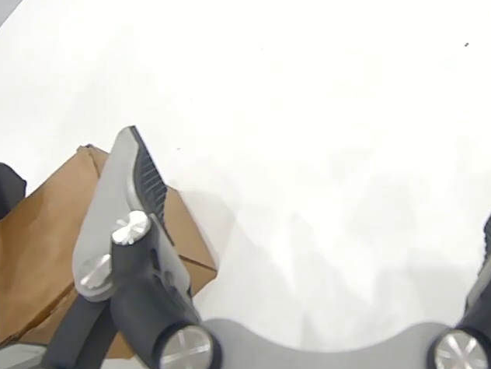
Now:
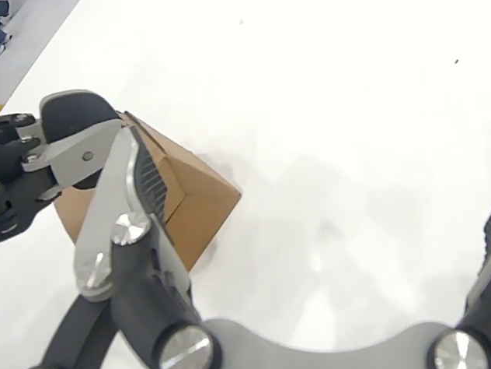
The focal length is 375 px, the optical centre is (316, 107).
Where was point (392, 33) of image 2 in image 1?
[395, 19]
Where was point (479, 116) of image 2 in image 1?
[485, 112]
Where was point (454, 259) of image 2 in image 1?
[453, 262]
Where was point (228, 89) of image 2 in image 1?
[214, 65]
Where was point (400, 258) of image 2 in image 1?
[394, 258]
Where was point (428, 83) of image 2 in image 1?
[432, 74]
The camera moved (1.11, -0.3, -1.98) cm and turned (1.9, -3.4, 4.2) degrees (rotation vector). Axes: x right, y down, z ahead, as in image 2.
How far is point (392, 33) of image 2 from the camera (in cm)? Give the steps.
Same point in image 1: (395, 19)
Lens distortion: small
Without the rotation = (395, 19) rotated by (-1.9, 3.4, -4.2) degrees = (412, 25)
Shift in x = 412 − 392 = 20 px
Pixels from centre = 412 − 316 = 96 px
Depth = (focal length × move right − pixels from centre × move ahead) / shift = (375 × 1.11 − 96 × (-1.98)) / 20 = (416.25 − (-190.08)) / 20 = 606.33 / 20 = 30.3 cm
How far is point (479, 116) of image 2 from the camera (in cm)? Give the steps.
Same point in image 1: (485, 112)
Lens distortion: small
Without the rotation = (485, 112) rotated by (-1.9, 3.4, -4.2) degrees = (513, 111)
Shift in x = 513 − 479 = 34 px
Pixels from centre = 513 − 316 = 197 px
Depth = (focal length × move right − pixels from centre × move ahead) / shift = (375 × 1.11 − 197 × (-1.98)) / 34 = (416.25 − (-390.06)) / 34 = 806.31 / 34 = 23.7 cm
